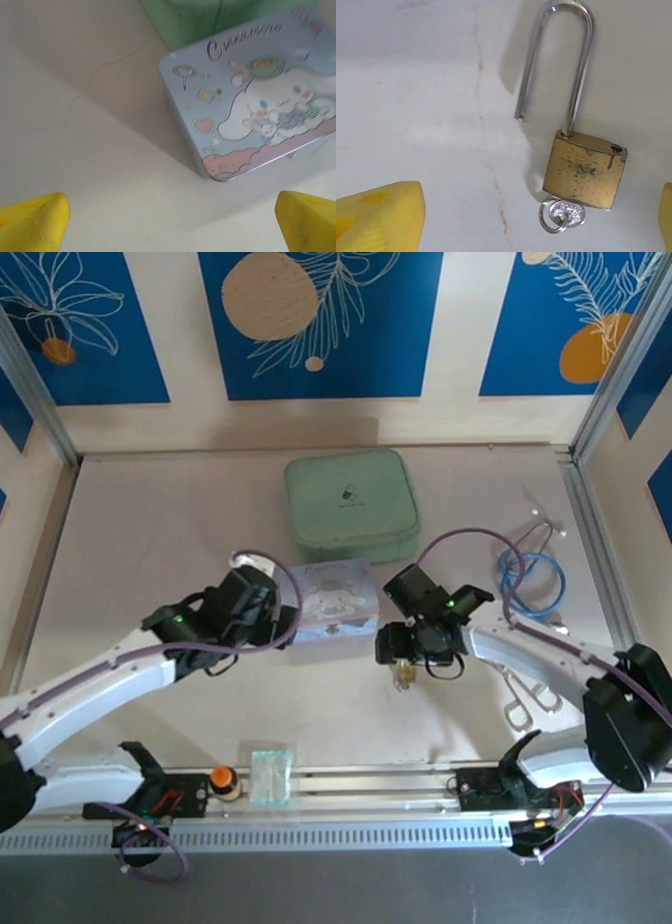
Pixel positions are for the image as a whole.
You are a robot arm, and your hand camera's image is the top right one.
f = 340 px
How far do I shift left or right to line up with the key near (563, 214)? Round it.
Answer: 0.01 m right
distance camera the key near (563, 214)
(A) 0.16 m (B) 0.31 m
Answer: (A) 0.16 m
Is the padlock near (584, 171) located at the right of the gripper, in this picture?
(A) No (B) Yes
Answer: (B) Yes
